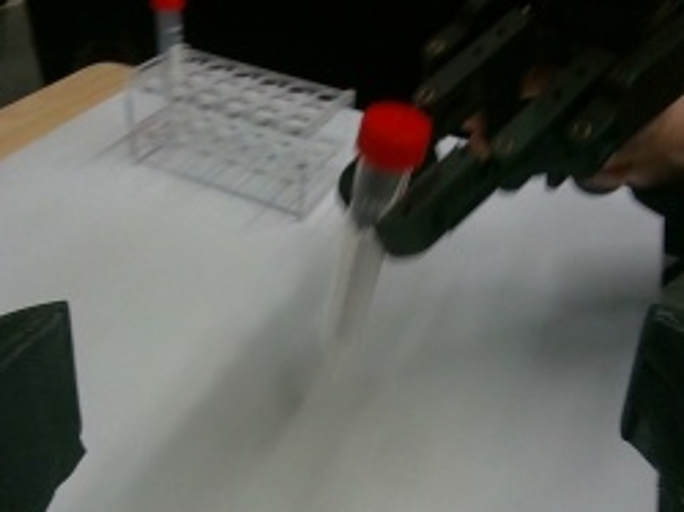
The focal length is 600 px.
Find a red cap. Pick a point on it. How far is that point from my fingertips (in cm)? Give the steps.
Where the fingertips would meet: pixel (345, 347), depth ≈ 11.4 cm
Red cap: pixel (395, 138), depth ≈ 17.1 cm
Forward = object depth - fingertip depth = 17.1 - 11.4 = 5.7 cm
Right of the fingertips ≈ 1.9 cm
Down from the fingertips ≈ -5.6 cm
Total distance = √(forward² + right² + down²) = √(5.7² + 1.9² + (-5.6)²) = 8.2 cm
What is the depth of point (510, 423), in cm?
32.4
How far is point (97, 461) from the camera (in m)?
0.289
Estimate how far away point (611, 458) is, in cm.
31.2
